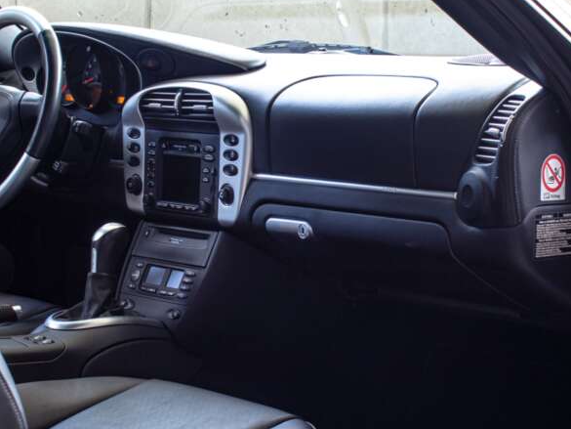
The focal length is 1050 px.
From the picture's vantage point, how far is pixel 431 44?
733 centimetres

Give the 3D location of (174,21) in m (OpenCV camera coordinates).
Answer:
(-0.80, -1.40, 7.54)

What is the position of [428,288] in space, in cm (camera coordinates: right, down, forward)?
(28, 15, 206)

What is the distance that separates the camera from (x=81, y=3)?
7559 millimetres

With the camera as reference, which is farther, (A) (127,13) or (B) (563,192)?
(A) (127,13)

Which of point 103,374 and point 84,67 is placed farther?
point 84,67

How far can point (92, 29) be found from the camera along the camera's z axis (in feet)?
8.50

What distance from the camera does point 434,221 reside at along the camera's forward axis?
6.19 ft

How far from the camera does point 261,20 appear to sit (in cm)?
770

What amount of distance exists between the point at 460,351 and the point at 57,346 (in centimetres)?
84

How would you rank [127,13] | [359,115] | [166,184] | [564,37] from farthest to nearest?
1. [127,13]
2. [166,184]
3. [359,115]
4. [564,37]

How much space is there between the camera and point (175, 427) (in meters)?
1.64

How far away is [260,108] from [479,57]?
0.49 metres

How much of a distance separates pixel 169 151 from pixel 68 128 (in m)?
0.31

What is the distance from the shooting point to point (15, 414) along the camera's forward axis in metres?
1.02

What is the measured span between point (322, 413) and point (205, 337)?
0.32 metres

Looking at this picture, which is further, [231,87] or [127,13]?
[127,13]

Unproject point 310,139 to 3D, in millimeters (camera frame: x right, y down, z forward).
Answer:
(51, -152, 2117)

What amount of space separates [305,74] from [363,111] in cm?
27

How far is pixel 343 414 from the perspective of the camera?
2.38 metres

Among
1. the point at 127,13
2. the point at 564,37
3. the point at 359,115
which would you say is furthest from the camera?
the point at 127,13

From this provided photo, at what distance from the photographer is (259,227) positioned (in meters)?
2.28

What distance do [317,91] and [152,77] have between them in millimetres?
575
